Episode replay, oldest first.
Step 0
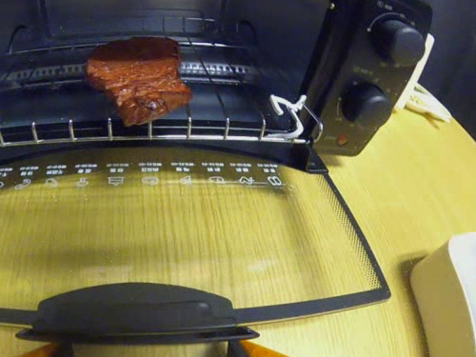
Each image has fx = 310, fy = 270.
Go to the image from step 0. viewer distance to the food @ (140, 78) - 162 mm.
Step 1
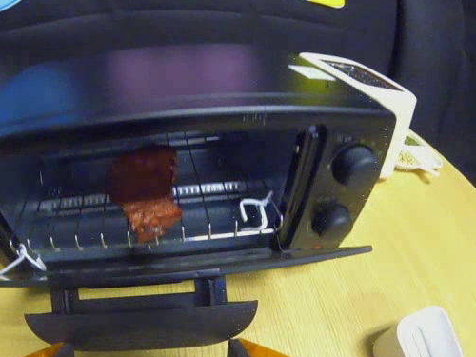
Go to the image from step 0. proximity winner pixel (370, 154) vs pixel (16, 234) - Pixel (16, 234).
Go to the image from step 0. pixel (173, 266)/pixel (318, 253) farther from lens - Pixel (318, 253).
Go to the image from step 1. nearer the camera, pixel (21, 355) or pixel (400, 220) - Pixel (21, 355).
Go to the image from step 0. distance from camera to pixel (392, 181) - 302 mm.
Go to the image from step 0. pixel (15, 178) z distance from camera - 193 mm.
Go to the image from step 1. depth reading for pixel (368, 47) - 877 mm.
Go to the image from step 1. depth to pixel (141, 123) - 134 mm.
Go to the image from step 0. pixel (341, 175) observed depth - 284 mm.
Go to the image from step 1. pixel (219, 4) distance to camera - 662 mm.
